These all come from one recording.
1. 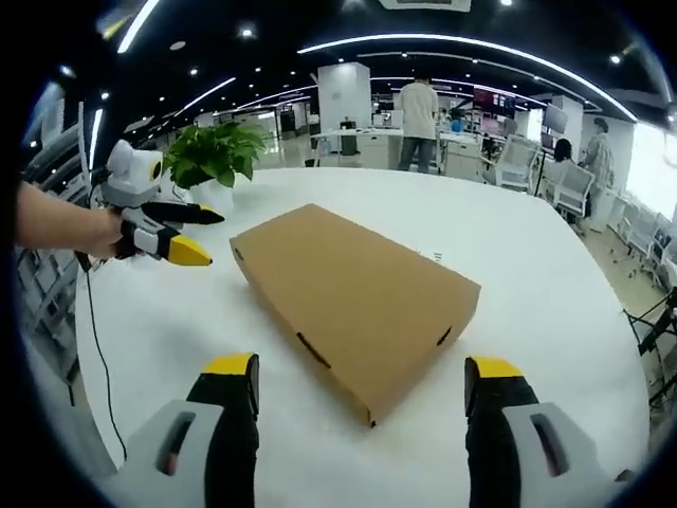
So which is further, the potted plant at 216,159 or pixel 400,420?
The potted plant at 216,159.
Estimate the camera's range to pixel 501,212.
53.5 cm.
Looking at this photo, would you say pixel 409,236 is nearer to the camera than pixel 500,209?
Yes.
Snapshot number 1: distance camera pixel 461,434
14.6 cm.
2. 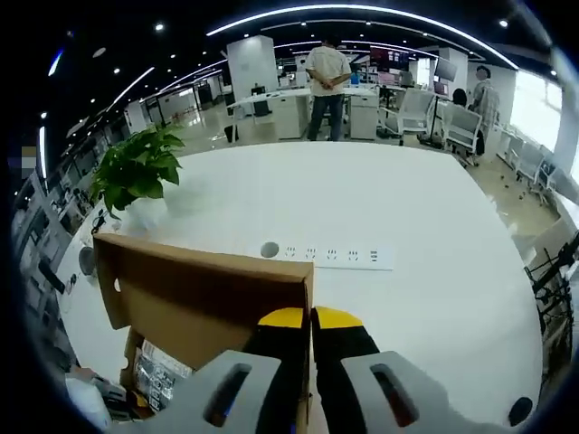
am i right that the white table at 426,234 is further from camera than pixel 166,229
No.
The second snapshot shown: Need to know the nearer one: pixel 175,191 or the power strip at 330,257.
The power strip at 330,257.
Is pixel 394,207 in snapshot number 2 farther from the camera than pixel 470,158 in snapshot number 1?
No.
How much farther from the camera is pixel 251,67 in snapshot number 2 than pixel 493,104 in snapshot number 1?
173.1 cm.
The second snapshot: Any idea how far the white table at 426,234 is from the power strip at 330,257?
23.4 cm.
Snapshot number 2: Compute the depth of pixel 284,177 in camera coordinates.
59.0 cm.
